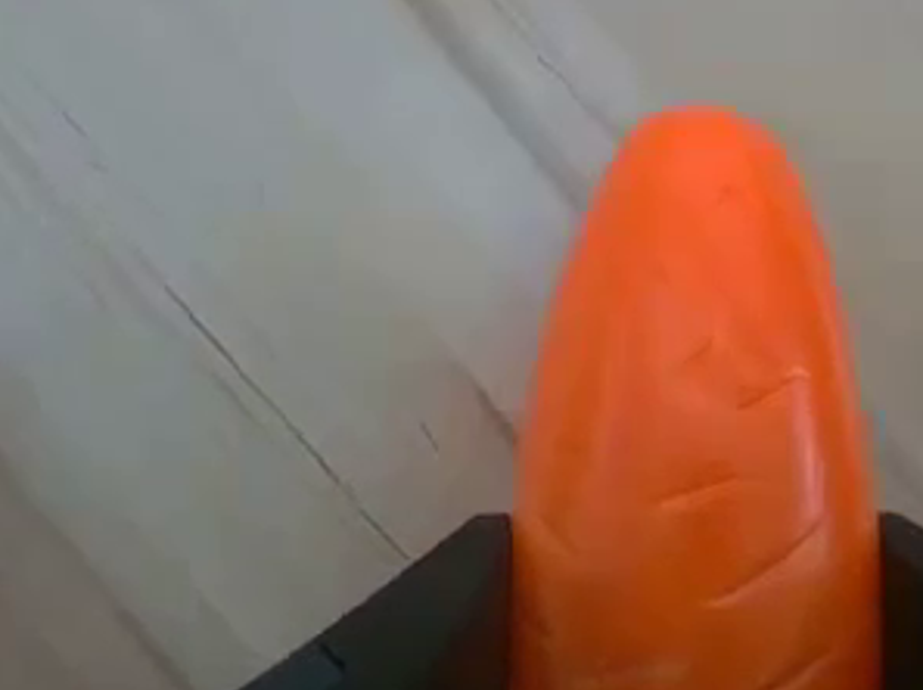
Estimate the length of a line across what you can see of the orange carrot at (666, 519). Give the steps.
True size ≈ 3.5 cm
Edge pixels: (514, 519), (877, 519)
Apparent size = 877 − 514 = 363 px
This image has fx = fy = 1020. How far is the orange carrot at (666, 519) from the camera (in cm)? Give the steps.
Depth = focal length × true size / apparent size = 1020 × 3.5 / 363 = 9.8 cm
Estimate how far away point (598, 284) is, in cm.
10.5
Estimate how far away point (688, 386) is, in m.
0.096
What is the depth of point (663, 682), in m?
0.091
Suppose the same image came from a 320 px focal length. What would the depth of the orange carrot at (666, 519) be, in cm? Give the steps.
Depth = focal length × true size / apparent size = 320 × 3.5 / 363 = 3.1 cm
